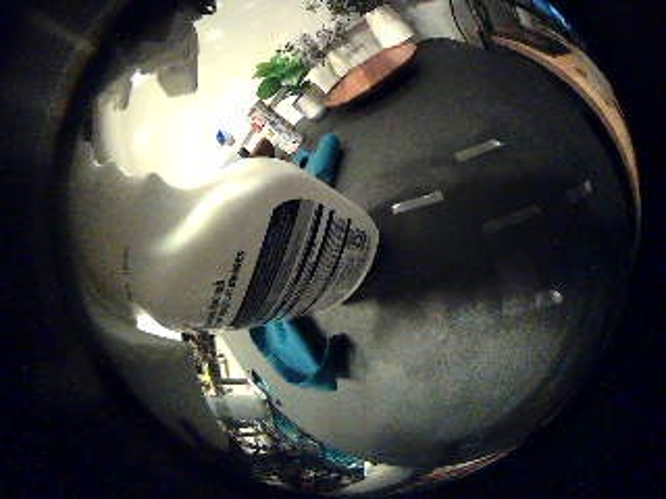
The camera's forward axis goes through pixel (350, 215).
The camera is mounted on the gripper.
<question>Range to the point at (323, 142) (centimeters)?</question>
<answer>About 25.1 cm.</answer>
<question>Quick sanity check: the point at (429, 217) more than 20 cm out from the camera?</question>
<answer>No.</answer>
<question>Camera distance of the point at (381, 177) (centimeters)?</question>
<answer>About 18.9 cm.</answer>
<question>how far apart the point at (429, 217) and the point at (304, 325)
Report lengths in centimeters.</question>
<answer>About 19.0 cm.</answer>
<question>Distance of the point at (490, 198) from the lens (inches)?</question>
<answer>About 4.1 in.</answer>
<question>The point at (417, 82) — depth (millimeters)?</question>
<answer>About 230 mm.</answer>
